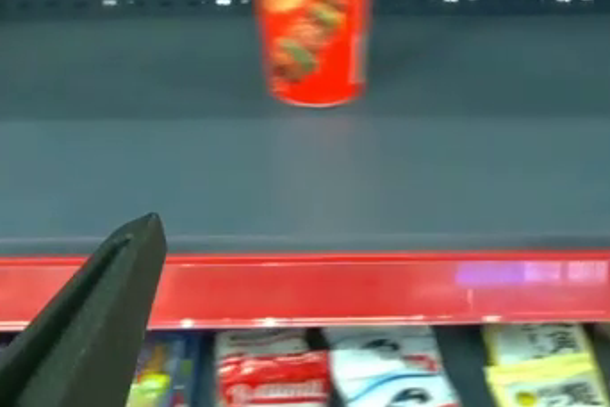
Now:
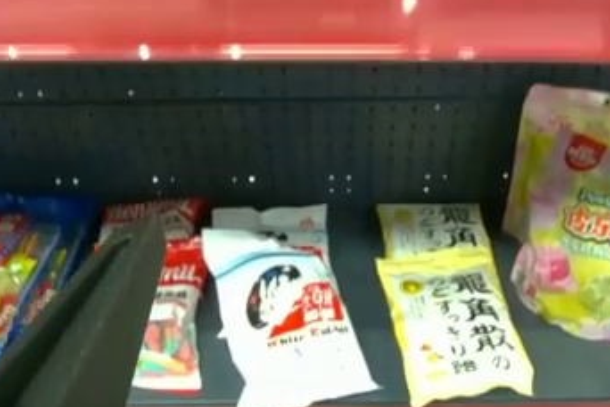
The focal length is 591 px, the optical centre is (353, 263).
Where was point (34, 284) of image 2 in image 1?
[169, 401]
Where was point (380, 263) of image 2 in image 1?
[491, 371]
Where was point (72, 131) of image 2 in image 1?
hidden
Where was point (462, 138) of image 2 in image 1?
hidden
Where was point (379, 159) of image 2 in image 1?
hidden
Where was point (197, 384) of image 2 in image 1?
out of view
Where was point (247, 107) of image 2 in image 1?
hidden
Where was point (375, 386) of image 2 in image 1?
out of view
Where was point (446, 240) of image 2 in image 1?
[549, 345]
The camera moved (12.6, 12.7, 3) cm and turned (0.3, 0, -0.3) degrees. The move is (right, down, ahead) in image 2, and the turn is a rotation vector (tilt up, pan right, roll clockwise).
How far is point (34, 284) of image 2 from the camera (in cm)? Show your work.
Match in image 1: (169, 401)
Lens distortion: small
Corrected for the turn = (169, 401) rotated by (-0.3, 0, 0.3) degrees = (168, 403)
Disparity in x = 168 - 34 = 134 px
Pixels from centre = 168 - 353 = -185 px
Depth = (focal length * move right - pixels from centre * move ahead) / disparity = (591 * 12.6 - (-185) * 3) / 134 = (7446.6 - (-555)) / 134 = 8001.6 / 134 = 59.7 cm
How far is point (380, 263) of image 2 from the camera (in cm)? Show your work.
Match in image 1: (491, 371)
Lens distortion: small
Corrected for the turn = (491, 371) rotated by (-0.3, 0, 0.3) degrees = (491, 375)
Disparity in y = 375 - 263 = 112 px
Pixels from centre = 375 - 263 = 112 px
Depth = (focal length * move down - pixels from centre * move ahead) / disparity = (591 * 12.7 - 112 * 3) / 112 = (7505.7 - 336) / 112 = 7169.7 / 112 = 64.0 cm
